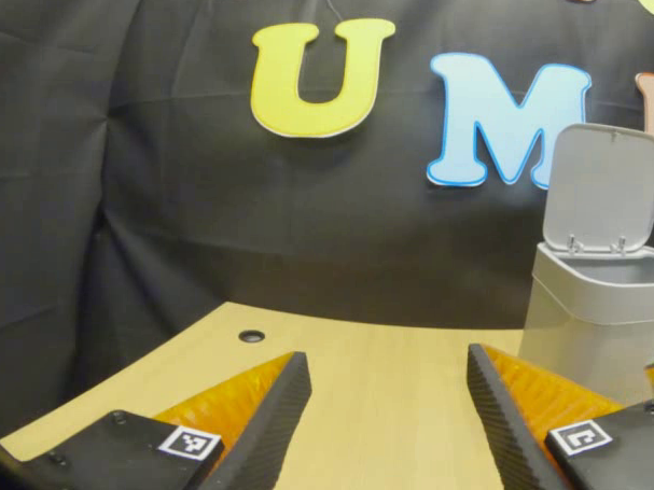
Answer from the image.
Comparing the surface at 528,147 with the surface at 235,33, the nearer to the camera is the surface at 528,147.
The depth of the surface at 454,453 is 39 cm.
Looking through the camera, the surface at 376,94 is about 68 cm away.
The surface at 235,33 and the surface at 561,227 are 91 cm apart.
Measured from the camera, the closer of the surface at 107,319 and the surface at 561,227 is the surface at 561,227.
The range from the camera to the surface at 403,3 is 61 cm.
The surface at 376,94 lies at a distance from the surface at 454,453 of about 79 cm.
